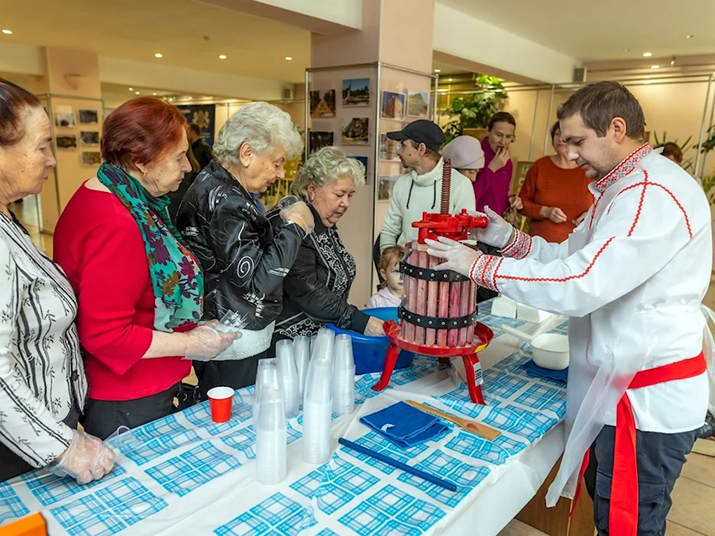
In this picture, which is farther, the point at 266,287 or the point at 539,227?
the point at 539,227

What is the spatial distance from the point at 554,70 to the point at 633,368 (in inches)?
255

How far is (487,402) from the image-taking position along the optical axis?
142 centimetres

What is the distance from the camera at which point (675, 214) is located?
1131 millimetres

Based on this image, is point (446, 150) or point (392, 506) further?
point (446, 150)

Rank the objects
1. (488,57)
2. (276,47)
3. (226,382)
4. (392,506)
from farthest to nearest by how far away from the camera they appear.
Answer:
(276,47)
(488,57)
(226,382)
(392,506)

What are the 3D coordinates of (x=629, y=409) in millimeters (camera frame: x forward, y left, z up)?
(1230, -654, -340)

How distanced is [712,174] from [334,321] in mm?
6356

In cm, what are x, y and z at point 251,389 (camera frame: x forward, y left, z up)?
(143, 30, -34)

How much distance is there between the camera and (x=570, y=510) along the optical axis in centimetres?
160

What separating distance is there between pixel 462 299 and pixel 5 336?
993mm

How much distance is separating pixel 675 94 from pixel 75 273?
7.37m

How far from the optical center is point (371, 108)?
3617mm

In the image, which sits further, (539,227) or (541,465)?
(539,227)

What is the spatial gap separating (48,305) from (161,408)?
0.42 meters

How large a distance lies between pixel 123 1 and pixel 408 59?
2683mm

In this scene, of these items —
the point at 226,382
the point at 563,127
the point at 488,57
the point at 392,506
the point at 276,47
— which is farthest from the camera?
the point at 276,47

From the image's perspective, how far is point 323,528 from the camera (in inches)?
35.2

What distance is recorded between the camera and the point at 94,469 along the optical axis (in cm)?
99

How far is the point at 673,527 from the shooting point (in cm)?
202

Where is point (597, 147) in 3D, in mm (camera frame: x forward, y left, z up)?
(1249, -585, 294)

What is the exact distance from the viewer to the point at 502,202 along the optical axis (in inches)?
139

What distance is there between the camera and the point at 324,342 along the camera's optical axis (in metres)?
1.27
